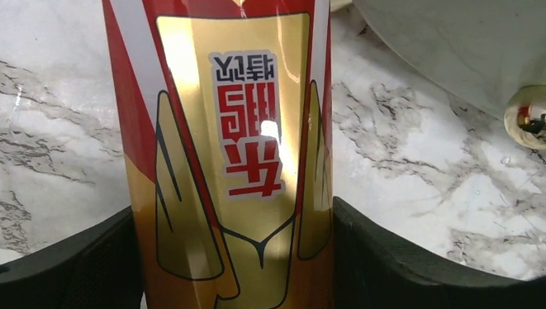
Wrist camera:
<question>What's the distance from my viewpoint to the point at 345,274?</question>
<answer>0.113 metres</answer>
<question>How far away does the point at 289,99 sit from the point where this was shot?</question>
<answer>0.094 metres</answer>
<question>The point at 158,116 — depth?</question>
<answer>0.090 metres</answer>
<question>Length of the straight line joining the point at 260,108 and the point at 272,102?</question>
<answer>0.004 metres</answer>
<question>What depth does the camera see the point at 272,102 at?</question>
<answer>0.092 metres</answer>
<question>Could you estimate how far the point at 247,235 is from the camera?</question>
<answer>0.095 metres</answer>
